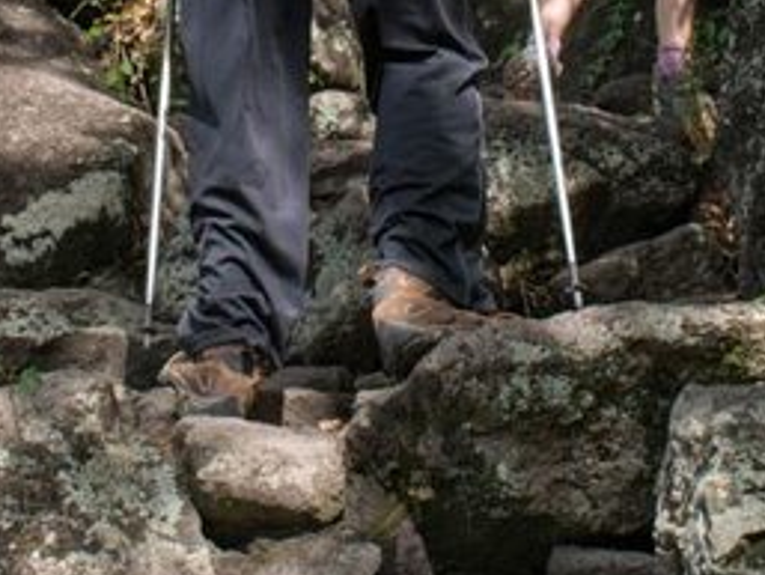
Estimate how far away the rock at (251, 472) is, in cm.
412.1
